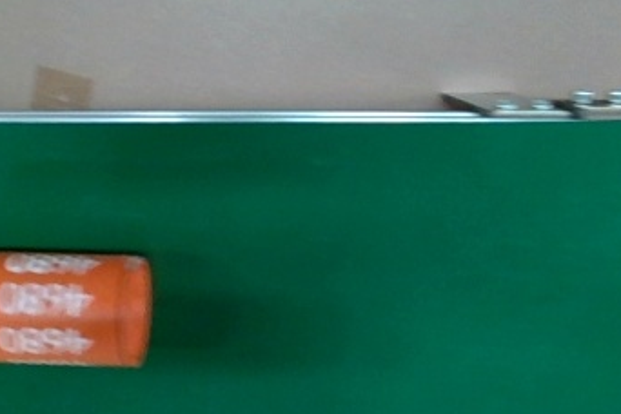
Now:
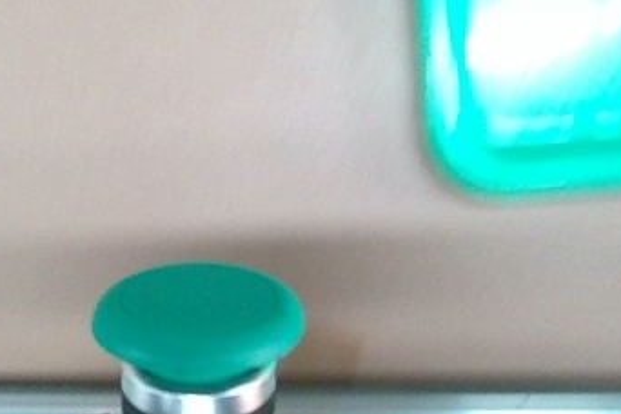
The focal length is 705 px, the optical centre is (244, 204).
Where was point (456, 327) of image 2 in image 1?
[170, 68]
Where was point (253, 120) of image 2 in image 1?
out of view
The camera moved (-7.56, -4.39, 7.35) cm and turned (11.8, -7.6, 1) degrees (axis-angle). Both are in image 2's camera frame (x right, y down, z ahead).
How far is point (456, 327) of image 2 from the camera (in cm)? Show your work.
In image 1: (170, 68)
Lens distortion: small
With the camera's turn undone = (170, 68) rotated by (-11.8, 7.6, -1) degrees = (264, 216)
Shift in x = 264 - 456 = -192 px
Pixels from centre = 264 - 244 = 20 px
Depth = (focal length * move right - pixels from centre * move ahead) / shift = (705 * (-7.56) - 20 * 7.35) / (-192) = (-5329.8 - 147) / (-192) = -5476.8 / (-192) = 28.5 cm
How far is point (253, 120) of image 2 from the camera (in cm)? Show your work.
In image 1: out of view, so can't triangulate
Depth ~ 28.9 cm
